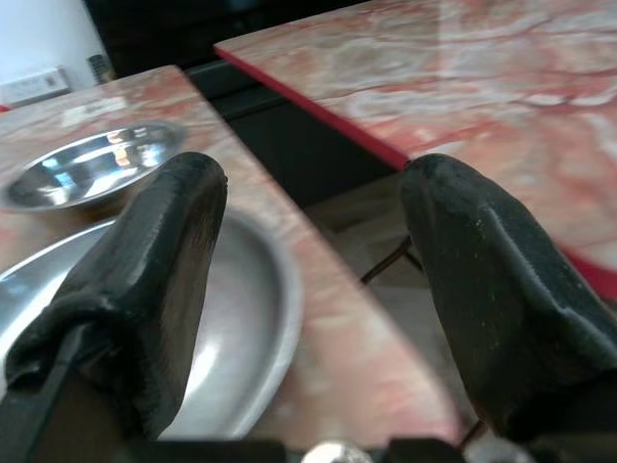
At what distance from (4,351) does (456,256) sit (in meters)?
0.237

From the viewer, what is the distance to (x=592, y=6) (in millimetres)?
556

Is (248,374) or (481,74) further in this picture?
(481,74)

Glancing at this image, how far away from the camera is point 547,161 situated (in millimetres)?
266

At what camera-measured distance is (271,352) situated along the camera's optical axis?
0.562 feet

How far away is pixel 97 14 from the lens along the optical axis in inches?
37.51

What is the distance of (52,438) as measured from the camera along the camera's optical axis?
5.2cm

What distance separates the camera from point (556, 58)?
0.413m

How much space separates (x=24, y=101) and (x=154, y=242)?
1308mm

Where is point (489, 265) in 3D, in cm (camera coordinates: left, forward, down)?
(-2.8, 6.3, 0.5)

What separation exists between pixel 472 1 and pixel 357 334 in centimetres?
76.7

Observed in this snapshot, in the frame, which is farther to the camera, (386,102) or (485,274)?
(386,102)

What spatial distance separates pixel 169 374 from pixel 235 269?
0.553ft

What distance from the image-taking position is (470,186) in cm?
7.3

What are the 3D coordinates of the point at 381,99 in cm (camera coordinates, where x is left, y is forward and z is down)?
(-7.2, 40.6, -13.1)

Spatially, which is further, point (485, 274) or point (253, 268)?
point (253, 268)

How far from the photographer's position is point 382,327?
194mm

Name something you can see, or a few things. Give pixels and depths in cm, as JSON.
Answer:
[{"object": "bowl", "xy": [92, 167], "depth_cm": 34.9}, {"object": "plate", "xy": [234, 301], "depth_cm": 21.9}]
